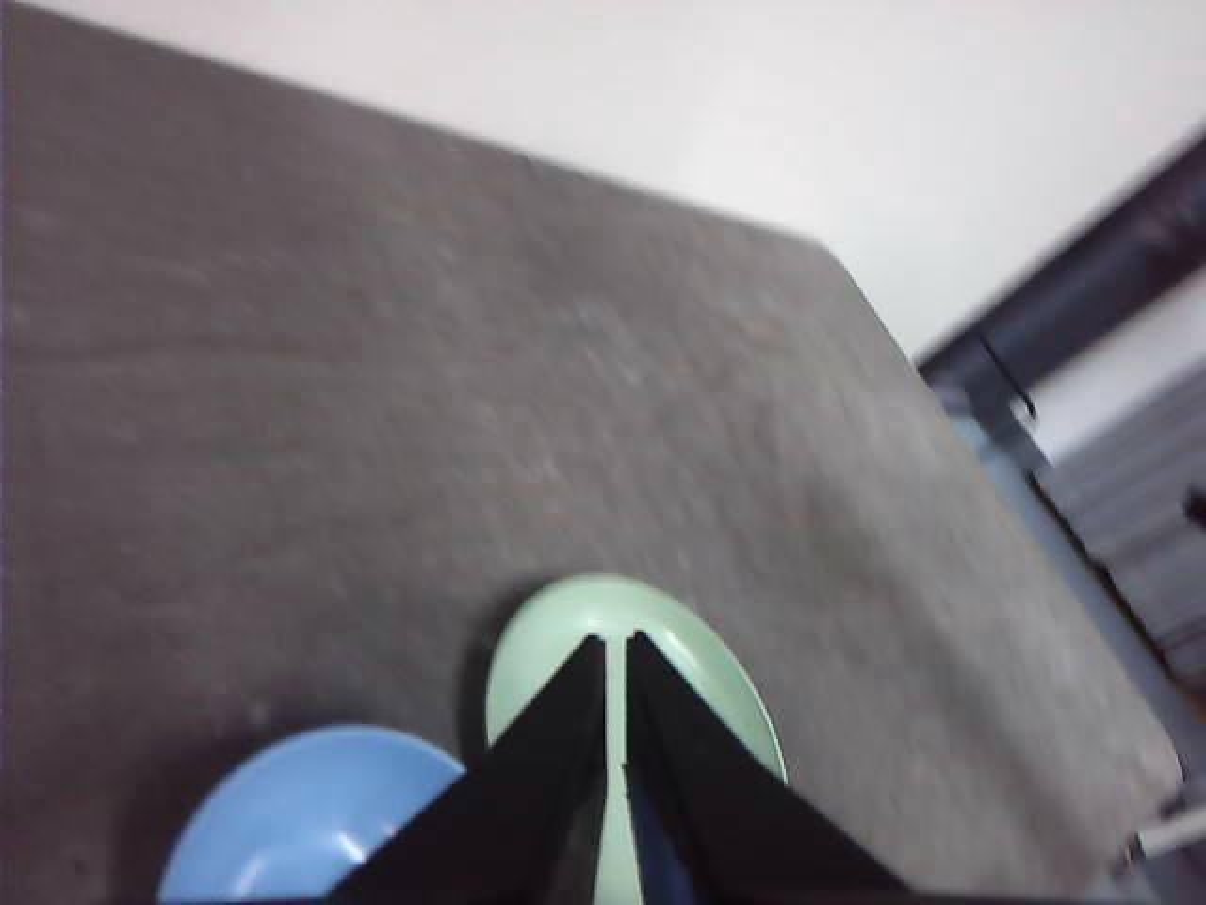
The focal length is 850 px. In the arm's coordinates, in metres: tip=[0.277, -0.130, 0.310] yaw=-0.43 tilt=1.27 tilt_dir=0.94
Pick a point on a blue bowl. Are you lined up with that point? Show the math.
Blue bowl: at (311, 806)
Where the gripper would land, going straight down: below the picture
Offset right in the picture ≈ 0.018 m
Offset up in the picture ≈ 0.096 m
Picture right, in the arm's axes = (cos(yaw), sin(yaw)) = (cos(-0.43), sin(-0.43)) = (0.909, -0.417)
Picture up, in the arm's axes = (-sin(yaw), cos(yaw)) = (0.417, 0.909)
Move = offset right × picture right + offset up × picture up = 0.018 × (0.909, -0.417) + 0.096 × (0.417, 0.909) = (0.056, 0.080) m
Goal = tip + move = (0.277, -0.130) + (0.056, 0.080) = (0.333, -0.050) m
Length of the move = √(0.056² + 0.080²) = 0.098 m
Lined up (within 0.02 m)? 0.098 ≥ 0.02, so no
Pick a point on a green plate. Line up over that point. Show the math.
Green plate: at (609, 608)
Where the gripper would land, going straight down: below the picture
Offset right in the picture ≈ 0.160 m
Offset up in the picture ≈ 0.257 m
Picture right, in the arm's axes = (cos(yaw), sin(yaw)) = (cos(-0.43), sin(-0.43)) = (0.909, -0.417)
Picture up, in the arm's axes = (-sin(yaw), cos(yaw)) = (0.417, 0.909)
Move = offset right × picture right + offset up × picture up = 0.160 × (0.909, -0.417) + 0.257 × (0.417, 0.909) = (0.253, 0.167) m
Goal = tip + move = (0.277, -0.130) + (0.253, 0.167) = (0.530, 0.037) m
Length of the move = √(0.253² + 0.167²) = 0.303 m
Lined up already (within 0.02 m)? 0.303 ≥ 0.02, so no
